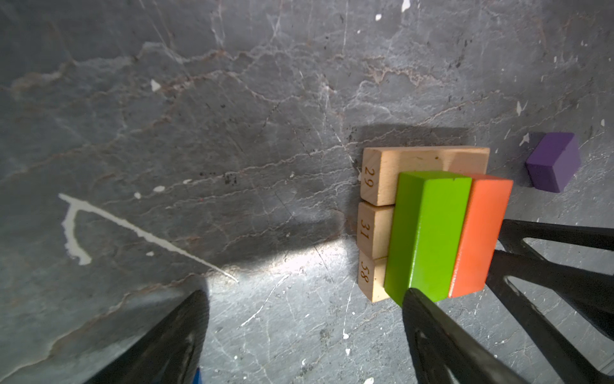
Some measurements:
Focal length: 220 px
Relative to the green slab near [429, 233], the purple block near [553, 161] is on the right in the image.
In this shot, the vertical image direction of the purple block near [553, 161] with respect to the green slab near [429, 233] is up.
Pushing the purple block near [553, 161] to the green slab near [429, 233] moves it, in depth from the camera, closer
